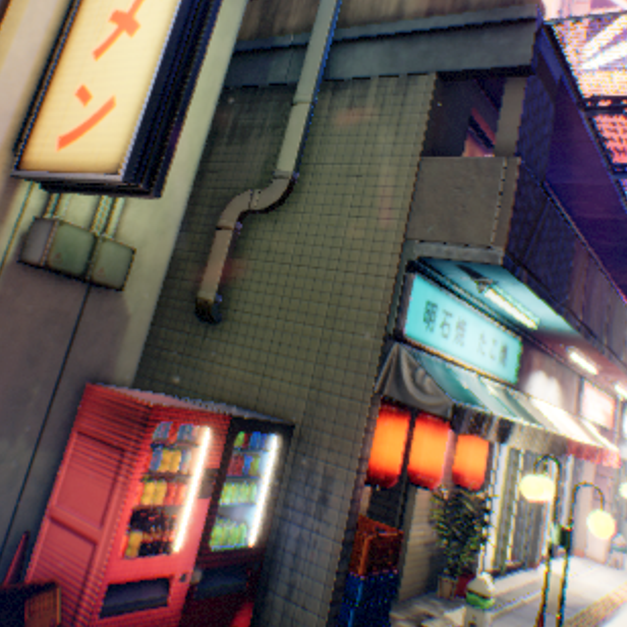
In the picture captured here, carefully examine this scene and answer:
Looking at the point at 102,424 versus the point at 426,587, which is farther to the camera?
the point at 426,587

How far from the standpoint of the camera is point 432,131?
7846 mm

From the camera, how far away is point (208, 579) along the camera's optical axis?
6.92 meters

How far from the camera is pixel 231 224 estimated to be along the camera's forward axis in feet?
28.3

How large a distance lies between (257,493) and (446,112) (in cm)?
526

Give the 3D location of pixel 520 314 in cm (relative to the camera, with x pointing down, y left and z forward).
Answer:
(-7, -282, 915)

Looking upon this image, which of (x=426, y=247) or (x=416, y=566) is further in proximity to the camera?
(x=416, y=566)

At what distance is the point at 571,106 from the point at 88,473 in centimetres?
802

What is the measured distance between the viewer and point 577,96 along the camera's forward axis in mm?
8954

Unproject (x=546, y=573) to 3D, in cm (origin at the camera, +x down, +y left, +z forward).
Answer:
(291, -272, 847)

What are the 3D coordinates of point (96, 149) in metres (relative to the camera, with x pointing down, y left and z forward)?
(-1.19, 1.56, 4.52)

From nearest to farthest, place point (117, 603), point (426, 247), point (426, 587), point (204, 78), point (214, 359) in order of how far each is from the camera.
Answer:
1. point (117, 603)
2. point (204, 78)
3. point (426, 247)
4. point (214, 359)
5. point (426, 587)

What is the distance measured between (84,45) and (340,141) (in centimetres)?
402

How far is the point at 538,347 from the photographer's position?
1229 cm

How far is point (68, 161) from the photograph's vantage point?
4665 millimetres

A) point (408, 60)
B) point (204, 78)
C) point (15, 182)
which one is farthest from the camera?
point (408, 60)

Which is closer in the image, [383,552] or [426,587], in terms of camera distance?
[383,552]

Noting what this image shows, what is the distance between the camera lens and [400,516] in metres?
10.3

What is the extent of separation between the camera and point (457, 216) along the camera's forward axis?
7.29 metres

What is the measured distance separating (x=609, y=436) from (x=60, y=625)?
16.4 metres

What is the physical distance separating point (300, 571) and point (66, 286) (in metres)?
3.85

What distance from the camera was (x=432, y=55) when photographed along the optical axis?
7.75 meters

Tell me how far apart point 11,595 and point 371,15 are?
7.57 metres
